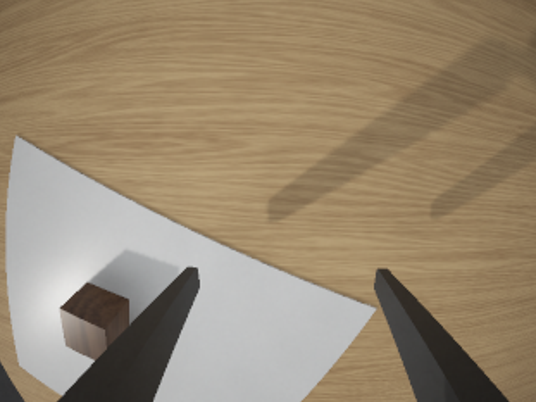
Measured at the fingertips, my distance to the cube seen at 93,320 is 5.2 inches.
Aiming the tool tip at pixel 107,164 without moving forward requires 4.5 inches left and 2.3 inches up.
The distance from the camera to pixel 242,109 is 6.3 inches.
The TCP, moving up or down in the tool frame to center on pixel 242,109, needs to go 3.4 inches up.
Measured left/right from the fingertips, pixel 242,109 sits 1.0 inches left.
